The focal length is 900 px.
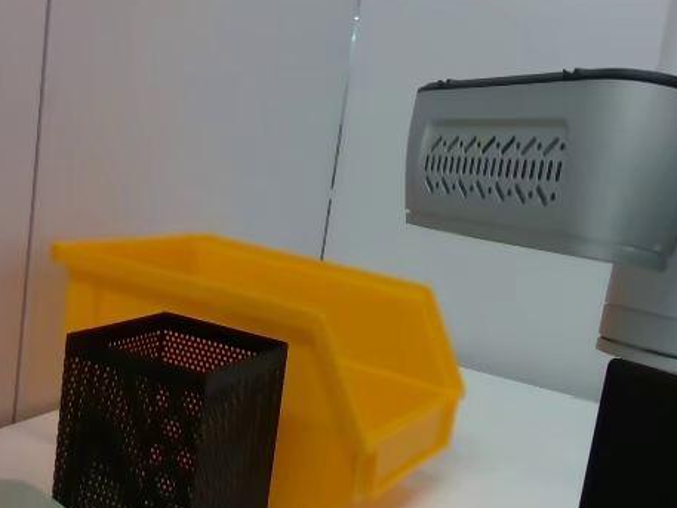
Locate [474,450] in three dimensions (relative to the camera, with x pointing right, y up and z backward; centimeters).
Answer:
(9.8, -14.2, -64.5)

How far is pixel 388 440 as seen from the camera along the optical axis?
0.47m

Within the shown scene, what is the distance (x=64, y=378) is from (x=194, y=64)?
1.162ft

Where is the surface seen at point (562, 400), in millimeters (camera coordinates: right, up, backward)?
(200, -132, -802)

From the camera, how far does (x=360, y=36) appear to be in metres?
0.91

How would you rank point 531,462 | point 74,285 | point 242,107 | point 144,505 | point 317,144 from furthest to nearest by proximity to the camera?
point 317,144, point 242,107, point 531,462, point 74,285, point 144,505

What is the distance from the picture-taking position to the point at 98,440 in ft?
1.27

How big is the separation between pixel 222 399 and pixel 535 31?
0.59 m

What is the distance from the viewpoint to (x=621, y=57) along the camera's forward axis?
825 millimetres

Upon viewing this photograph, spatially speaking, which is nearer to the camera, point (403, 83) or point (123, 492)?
point (123, 492)

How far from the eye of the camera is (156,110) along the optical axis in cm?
65.5

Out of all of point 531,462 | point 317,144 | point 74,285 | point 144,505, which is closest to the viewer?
point 144,505

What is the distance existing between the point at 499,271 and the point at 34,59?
0.49 meters

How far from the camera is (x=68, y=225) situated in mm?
596

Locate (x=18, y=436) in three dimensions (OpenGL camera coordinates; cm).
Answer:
(-19.5, -11.2, -55.7)

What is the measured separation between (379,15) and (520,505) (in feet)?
1.72

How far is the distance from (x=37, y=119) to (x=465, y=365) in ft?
1.62

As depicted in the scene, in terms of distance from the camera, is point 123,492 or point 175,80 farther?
point 175,80

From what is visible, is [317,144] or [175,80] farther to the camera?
[317,144]

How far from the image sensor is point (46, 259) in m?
0.58

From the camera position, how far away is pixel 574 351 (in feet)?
2.81

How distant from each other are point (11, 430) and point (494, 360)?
47.8 centimetres

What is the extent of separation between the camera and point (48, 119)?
22.14 inches
